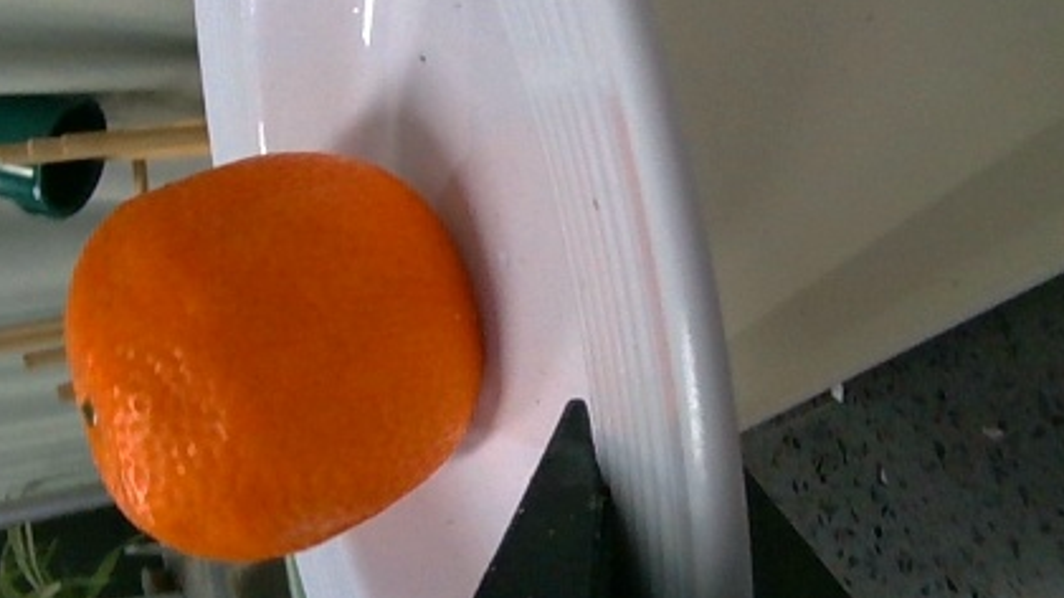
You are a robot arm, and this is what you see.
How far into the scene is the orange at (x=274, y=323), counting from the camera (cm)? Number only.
14.6
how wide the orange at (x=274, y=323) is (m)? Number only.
0.061
